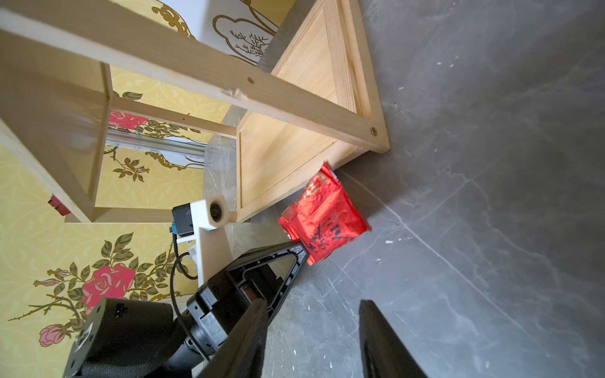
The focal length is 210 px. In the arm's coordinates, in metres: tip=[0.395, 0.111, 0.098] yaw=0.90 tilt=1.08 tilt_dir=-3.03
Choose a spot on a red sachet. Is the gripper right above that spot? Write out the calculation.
Red sachet: pixel (322, 221)
Going straight down, the gripper lands at: (418, 285)
Gap right in the picture ≈ -0.049 m
Gap up in the picture ≈ 0.043 m
Picture right, in the arm's axes = (cos(yaw), sin(yaw)) = (cos(0.90), sin(0.90)) = (0.622, 0.783)
Picture up, in the arm's axes = (-sin(yaw), cos(yaw)) = (-0.783, 0.622)
Move = gap right · picture right + gap up · picture up = -0.049 · (0.622, 0.783) + 0.043 · (-0.783, 0.622) = (-0.064, -0.012) m
Goal = tip + move = (0.395, 0.111) + (-0.064, -0.012) = (0.331, 0.099) m
Length of the move = √((-0.064)² + (-0.012)²) = 0.065 m
Lined up (within 0.02 m)? 0.065 ≥ 0.02, so no
